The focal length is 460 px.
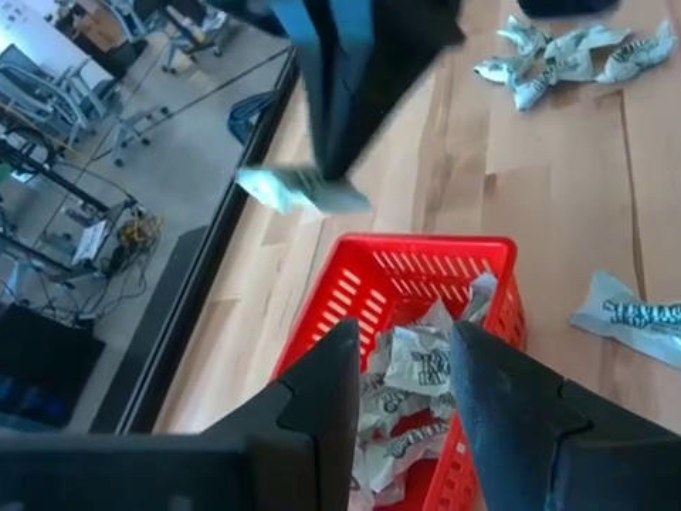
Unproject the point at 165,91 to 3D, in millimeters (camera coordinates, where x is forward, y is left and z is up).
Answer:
(3979, 1482, 1390)

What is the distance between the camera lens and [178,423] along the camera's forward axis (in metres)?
0.37

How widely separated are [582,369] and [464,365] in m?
0.15

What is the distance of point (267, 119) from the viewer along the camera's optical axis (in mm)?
547

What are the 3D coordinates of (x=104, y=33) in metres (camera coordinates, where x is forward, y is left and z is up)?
(4.191, 2.097, 1.976)

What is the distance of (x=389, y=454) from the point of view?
0.697ft

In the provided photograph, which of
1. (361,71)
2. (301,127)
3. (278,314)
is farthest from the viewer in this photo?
(301,127)

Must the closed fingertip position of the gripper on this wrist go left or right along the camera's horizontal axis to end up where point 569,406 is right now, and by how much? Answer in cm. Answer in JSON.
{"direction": "right", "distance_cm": 1.7}

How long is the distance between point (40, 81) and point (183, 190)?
1.83 m

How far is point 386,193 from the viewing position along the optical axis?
1.190 feet

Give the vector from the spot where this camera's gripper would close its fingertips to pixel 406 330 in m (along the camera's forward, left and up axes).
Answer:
(0.123, -0.018, -0.018)

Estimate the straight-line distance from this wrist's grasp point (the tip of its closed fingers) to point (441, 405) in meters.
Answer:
0.13

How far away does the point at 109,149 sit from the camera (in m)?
3.85

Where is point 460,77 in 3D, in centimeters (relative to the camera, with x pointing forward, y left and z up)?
(38.5, -10.2, 15.1)

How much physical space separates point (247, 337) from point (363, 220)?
0.13 meters

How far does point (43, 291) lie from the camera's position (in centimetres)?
308.2

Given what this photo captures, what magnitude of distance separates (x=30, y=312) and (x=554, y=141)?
8.773ft

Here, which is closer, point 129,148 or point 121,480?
point 121,480

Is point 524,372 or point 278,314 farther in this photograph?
point 278,314

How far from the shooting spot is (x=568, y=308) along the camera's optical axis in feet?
0.74

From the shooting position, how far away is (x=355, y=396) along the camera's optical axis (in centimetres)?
8.9

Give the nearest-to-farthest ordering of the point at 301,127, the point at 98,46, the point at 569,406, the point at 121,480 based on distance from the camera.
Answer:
1. the point at 121,480
2. the point at 569,406
3. the point at 301,127
4. the point at 98,46

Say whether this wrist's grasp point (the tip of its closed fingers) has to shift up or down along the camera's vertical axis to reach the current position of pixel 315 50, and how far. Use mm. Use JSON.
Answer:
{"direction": "up", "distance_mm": 104}

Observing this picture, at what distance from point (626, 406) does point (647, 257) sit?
0.07 m

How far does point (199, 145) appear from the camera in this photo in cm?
321.2

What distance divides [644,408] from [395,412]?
0.366 ft
